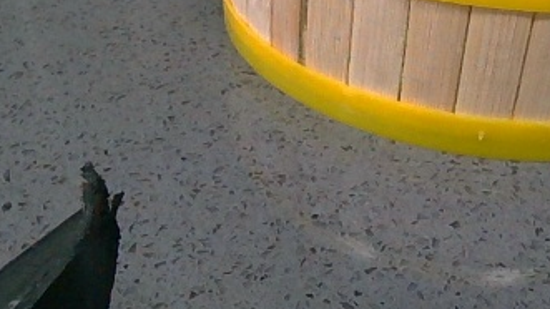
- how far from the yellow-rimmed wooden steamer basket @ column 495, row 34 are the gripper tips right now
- 103 mm in a straight line.
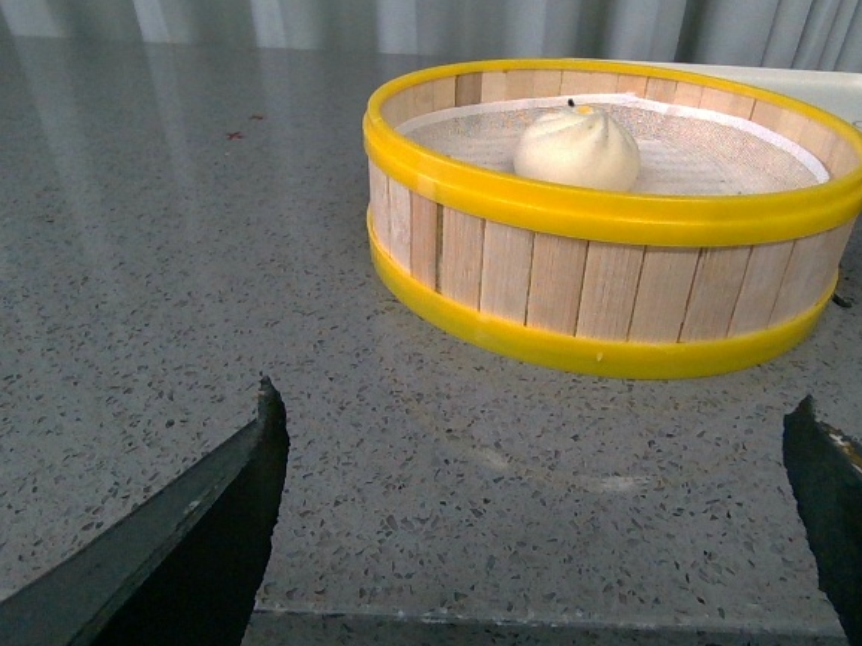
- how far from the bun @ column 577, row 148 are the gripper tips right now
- 181 mm in a straight line.
